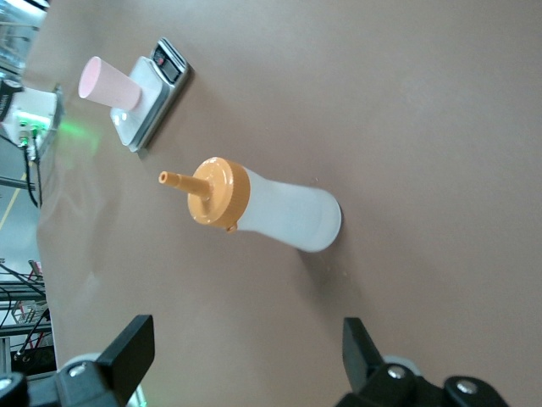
Q1. If the arm must stay on the far side of the orange nozzle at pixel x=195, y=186 from the pink cup, which side of the orange nozzle should it be on, left or right?
Options: left | right
A1. right

Q2. Would the orange nozzle take up less of the picture if it were relocated to the pink cup's position?
Options: no | yes
A2. yes

Q3. If x runs from the photo's left edge rightward, is the orange nozzle's x minus the pink cup's x positive?
Options: yes | no
A3. yes

